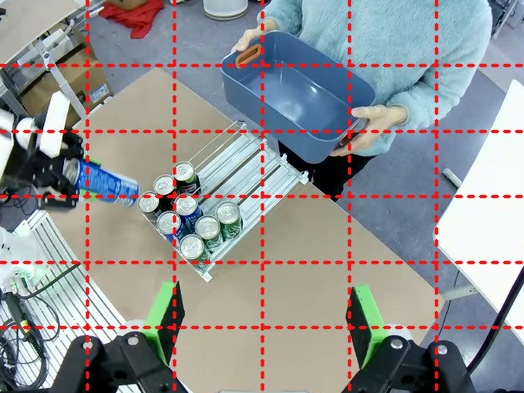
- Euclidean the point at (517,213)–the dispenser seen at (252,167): 93.9 cm
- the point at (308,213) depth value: 79.9 cm
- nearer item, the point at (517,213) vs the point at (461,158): The point at (517,213)
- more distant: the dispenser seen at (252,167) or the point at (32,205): The point at (32,205)
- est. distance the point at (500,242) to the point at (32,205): 248.4 cm
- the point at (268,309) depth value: 70.0 cm
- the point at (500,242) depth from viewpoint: 79.3 cm
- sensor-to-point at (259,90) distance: 69.4 cm
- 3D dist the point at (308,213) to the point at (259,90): 33.1 cm
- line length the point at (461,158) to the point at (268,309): 201.6 cm
